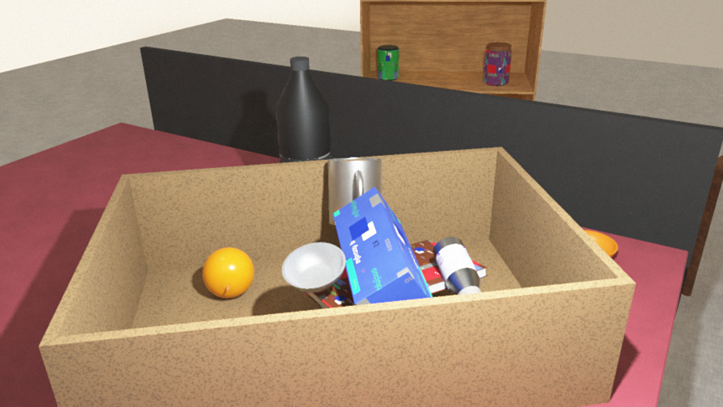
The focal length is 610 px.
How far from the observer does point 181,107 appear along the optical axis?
168.5cm

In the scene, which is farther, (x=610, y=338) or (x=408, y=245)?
(x=408, y=245)

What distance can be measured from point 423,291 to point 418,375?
0.296ft

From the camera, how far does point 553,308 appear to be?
0.645 meters

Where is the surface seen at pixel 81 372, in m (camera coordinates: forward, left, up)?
(0.589, 0.271, -0.164)

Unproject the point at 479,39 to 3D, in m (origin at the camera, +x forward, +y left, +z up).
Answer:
(2.170, -0.421, 0.585)

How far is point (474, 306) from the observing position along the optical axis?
0.627 m

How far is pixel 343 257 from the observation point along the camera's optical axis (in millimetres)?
751

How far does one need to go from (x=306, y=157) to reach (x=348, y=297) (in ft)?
1.034

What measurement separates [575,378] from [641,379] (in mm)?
121

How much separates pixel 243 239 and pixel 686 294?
158.8 centimetres

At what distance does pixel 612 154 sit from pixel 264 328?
811 mm

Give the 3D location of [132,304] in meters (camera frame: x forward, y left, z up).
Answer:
(0.874, 0.328, -0.145)

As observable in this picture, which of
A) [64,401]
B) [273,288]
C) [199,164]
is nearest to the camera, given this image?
[64,401]

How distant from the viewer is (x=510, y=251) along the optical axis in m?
0.967

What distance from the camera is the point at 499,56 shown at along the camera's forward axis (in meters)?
2.001

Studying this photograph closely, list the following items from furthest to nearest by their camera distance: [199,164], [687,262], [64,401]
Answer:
1. [199,164]
2. [687,262]
3. [64,401]

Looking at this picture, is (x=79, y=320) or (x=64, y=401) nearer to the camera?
(x=64, y=401)

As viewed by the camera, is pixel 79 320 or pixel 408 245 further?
pixel 408 245

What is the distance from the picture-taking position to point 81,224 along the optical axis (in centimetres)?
113.9

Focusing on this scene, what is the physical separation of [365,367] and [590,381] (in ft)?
0.883

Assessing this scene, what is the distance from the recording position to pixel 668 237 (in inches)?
45.19

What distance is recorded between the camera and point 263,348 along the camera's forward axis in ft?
2.001
